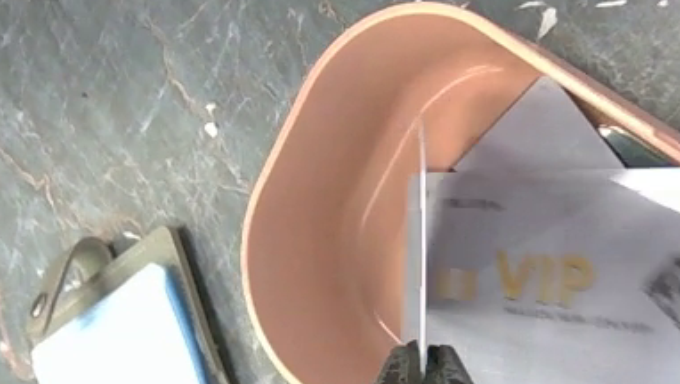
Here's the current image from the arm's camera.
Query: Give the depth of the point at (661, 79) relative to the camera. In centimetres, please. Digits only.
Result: 18.3
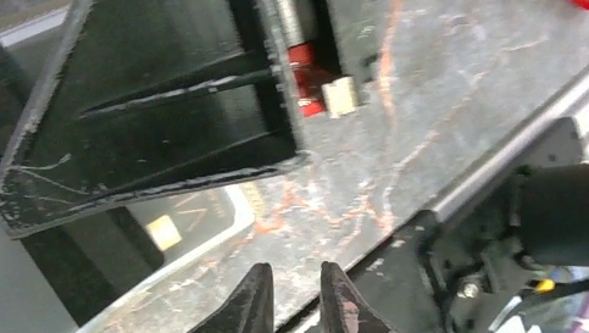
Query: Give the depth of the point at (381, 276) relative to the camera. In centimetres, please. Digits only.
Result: 26.7
